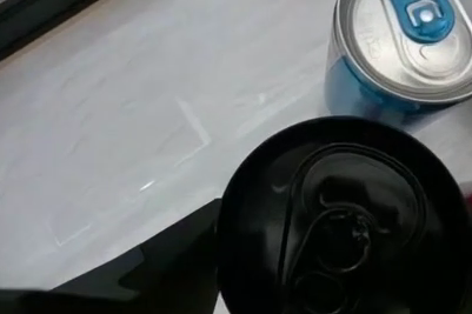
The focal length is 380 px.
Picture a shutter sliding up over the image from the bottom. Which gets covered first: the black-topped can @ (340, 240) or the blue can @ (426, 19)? The black-topped can.
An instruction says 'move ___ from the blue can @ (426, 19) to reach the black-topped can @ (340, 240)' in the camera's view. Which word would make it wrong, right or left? Right.
